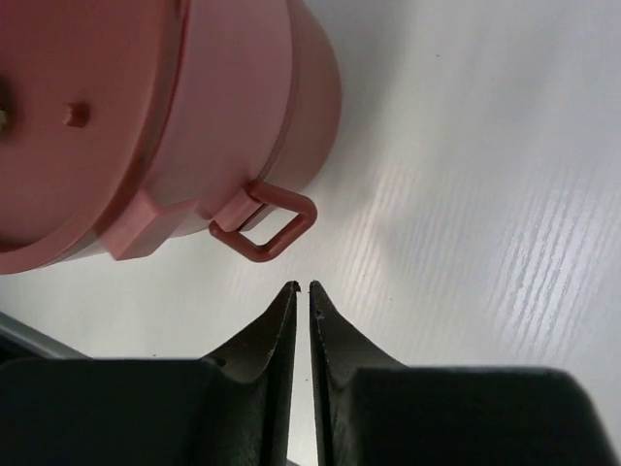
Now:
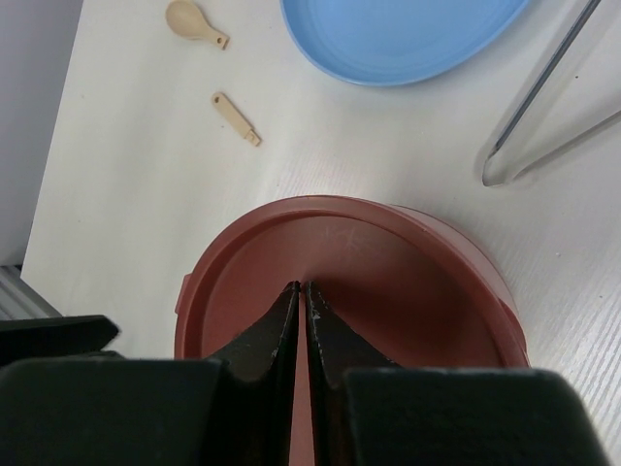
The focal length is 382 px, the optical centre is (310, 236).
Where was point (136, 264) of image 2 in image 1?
out of view
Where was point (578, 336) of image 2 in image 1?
[422, 105]
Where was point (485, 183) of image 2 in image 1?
out of view
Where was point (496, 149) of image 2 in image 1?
out of view
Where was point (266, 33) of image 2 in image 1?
out of view
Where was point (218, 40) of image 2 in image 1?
out of view
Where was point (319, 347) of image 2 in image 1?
on the gripper
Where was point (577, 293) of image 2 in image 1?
[415, 57]
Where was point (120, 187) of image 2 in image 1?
out of view
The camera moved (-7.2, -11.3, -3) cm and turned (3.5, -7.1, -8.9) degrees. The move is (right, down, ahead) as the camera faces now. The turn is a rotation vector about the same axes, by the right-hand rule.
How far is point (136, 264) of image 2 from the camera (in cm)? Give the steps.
Match in image 1: out of view, so can't triangulate
Estimated depth ≈ 42.7 cm
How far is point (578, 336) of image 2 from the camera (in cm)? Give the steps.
Match in image 1: (422, 105)
Lens distortion: small
Without the rotation = (422, 105) rotated by (-3.5, 7.1, 8.9) degrees = (491, 148)
Disparity in y = 148 - 336 = -188 px
Pixels from centre = 148 - 236 = -88 px
Depth = (focal length × move down - pixels from centre × move ahead) / disparity = (382 × (-11.3) - (-88) × (-3)) / (-188) = (-4316.6 - 264) / (-188) = -4580.6 / (-188) = 24.4 cm
